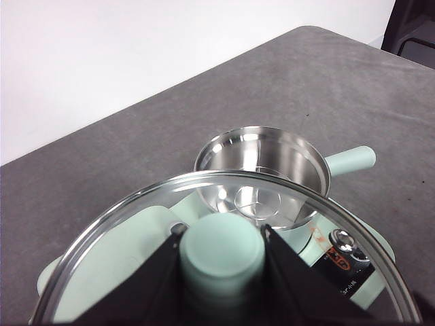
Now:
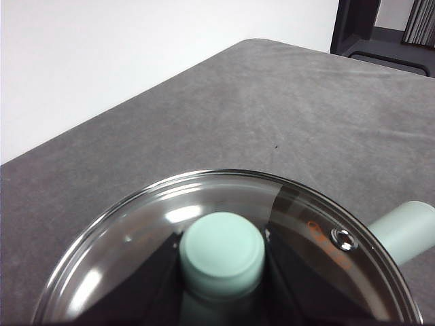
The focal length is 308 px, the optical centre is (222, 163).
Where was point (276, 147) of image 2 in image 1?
[307, 115]
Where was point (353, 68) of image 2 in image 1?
[384, 61]
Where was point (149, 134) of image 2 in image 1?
[221, 96]
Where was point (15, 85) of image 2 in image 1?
[144, 56]
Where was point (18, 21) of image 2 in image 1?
[152, 15]
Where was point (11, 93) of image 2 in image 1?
[141, 61]
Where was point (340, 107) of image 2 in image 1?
[363, 91]
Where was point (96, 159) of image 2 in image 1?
[187, 109]
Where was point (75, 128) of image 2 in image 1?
[172, 87]
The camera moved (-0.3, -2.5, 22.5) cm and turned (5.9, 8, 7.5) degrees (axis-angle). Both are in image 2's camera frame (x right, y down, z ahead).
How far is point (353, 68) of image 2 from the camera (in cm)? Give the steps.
In image 1: (384, 61)
Lens distortion: small
Without the rotation = (384, 61) rotated by (-5.9, -8, -7.5) degrees = (318, 84)
Parallax in x = 318 - 353 = -35 px
Pixels from centre = 318 - 222 = 96 px
Depth = (focal length * move right - pixels from centre * move ahead) / parallax = (308 * (-0.3) - 96 * 22.5) / (-35) = (-92.4 - 2160) / (-35) = -2252.4 / (-35) = 64.4 cm
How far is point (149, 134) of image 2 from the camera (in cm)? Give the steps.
In image 1: (221, 96)
Lens distortion: small
Without the rotation = (221, 96) rotated by (-5.9, -8, -7.5) degrees = (171, 131)
Parallax in x = 171 - 149 = 22 px
Pixels from centre = 171 - 222 = -51 px
Depth = (focal length * move right - pixels from centre * move ahead) / parallax = (308 * (-0.3) - (-51) * 22.5) / 22 = (-92.4 - (-1147.5)) / 22 = 1055.1 / 22 = 48.0 cm
